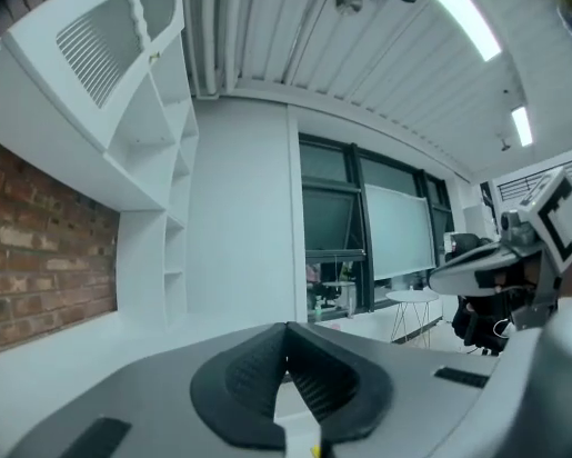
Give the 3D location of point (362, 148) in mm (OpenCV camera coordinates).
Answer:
(1079, -1161, 2162)

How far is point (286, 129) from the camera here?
152.6cm

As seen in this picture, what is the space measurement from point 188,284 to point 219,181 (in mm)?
785

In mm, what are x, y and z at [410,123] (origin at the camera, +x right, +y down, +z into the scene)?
(1748, -1531, 1865)

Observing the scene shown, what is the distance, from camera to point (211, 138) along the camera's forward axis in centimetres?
127.7

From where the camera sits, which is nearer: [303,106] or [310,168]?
[303,106]

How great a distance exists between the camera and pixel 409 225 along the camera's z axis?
2.19m

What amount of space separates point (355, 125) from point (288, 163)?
1.10 metres

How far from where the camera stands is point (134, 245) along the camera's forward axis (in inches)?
20.96

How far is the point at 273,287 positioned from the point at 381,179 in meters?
2.17

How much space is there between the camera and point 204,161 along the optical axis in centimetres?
122.0

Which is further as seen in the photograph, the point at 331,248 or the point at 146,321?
the point at 331,248

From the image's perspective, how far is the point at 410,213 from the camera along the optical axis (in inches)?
88.55

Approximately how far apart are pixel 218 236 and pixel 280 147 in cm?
96.0

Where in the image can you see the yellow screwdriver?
(317, 450)

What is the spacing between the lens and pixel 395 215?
2.12 metres

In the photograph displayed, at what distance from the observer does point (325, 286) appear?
164.6cm
